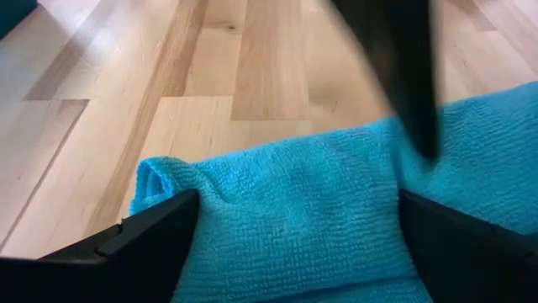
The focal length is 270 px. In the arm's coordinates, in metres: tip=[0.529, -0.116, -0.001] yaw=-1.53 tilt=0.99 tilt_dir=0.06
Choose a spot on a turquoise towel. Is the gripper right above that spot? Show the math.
Turquoise towel: pixel (298, 242)
Where the gripper would land: (296, 201)
Offset right in the image ≈ -0.001 m
Offset up in the image ≈ -0.020 m
Image right, in the arm's axes = (cos(yaw), sin(yaw)) = (cos(-1.53), sin(-1.53)) = (0.041, -0.999)
Image up, in the arm's axes = (-sin(yaw), cos(yaw)) = (0.999, 0.041)
Move = offset right × image right + offset up × image up = -0.001 × (0.041, -0.999) + (-0.020) × (0.999, 0.041) = (-0.020, 0.000) m
Goal = tip + move = (0.529, -0.116) + (-0.020, 0.000) = (0.509, -0.116) m
Distance to move = √((-0.020)² + 0.000²) = 0.02000 m
Lined up (within 0.02 m)? 0.02000 ≥ 0.02, so no
